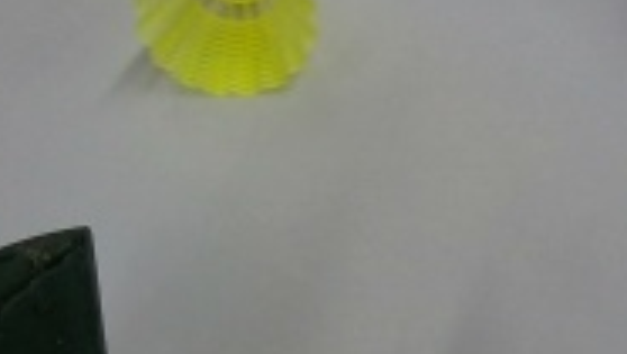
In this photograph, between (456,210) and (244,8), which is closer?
(456,210)

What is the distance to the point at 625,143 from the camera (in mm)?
268

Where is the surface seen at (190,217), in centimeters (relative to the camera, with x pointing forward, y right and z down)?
(26.2, -4.2, 1.5)

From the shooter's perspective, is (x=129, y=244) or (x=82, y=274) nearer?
(x=82, y=274)

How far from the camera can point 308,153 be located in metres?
0.28

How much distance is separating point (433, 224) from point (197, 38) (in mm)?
112

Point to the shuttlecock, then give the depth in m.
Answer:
(227, 15), 0.281 m

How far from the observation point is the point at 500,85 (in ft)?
0.94

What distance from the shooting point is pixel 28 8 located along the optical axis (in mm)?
326

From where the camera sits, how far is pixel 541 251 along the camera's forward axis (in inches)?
9.66

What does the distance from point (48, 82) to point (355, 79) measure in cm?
12.0

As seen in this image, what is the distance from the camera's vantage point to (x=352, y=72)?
0.969 feet

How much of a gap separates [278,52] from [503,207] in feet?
0.34

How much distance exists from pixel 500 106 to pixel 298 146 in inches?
3.14

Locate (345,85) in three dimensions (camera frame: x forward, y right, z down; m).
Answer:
(0.292, 0.014, -0.035)

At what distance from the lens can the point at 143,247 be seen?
257mm

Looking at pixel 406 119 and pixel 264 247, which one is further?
pixel 406 119

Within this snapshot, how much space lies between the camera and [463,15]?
0.31 m
